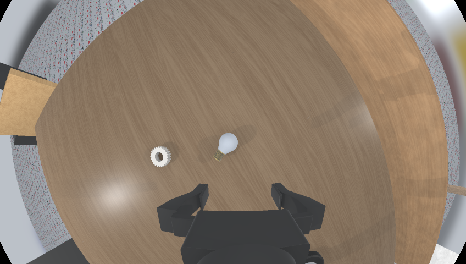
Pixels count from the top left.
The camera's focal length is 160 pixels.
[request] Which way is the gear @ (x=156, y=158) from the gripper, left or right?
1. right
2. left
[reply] 2.
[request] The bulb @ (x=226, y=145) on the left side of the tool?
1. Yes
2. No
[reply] 1.
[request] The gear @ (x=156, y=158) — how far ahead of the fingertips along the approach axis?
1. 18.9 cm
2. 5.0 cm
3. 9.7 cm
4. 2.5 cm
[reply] 3.
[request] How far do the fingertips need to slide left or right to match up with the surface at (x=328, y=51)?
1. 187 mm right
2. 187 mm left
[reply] 1.
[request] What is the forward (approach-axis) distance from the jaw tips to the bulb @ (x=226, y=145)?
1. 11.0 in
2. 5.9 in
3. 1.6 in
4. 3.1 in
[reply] 4.
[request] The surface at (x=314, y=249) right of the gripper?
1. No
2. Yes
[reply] 2.
